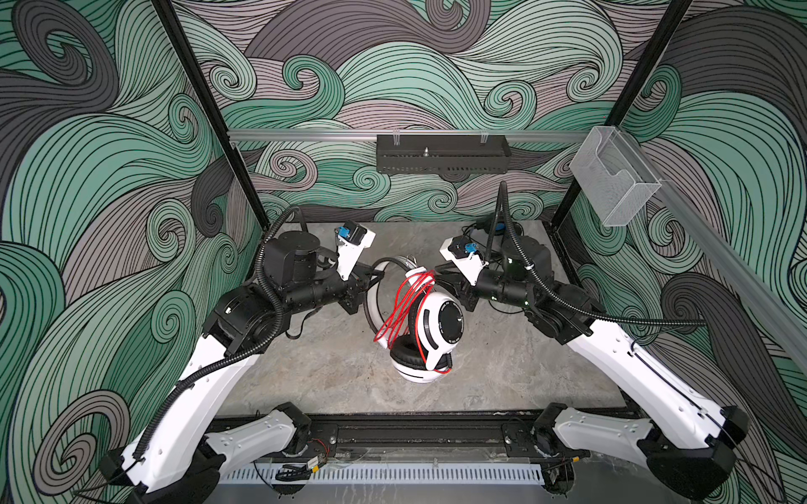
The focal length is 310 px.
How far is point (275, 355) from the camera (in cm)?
89.3
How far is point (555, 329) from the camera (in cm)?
45.4
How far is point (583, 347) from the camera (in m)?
0.448
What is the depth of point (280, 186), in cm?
117.2
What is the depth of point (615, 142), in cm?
91.9
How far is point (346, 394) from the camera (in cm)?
82.5
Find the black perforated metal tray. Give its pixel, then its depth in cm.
(473, 154), 99.1 cm
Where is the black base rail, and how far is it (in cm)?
(335, 436), 75.0 cm
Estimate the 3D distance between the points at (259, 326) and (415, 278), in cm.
23.5
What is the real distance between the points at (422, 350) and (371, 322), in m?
0.147
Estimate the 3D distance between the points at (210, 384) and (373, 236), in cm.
29.7
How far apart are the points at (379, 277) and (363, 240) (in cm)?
11.0
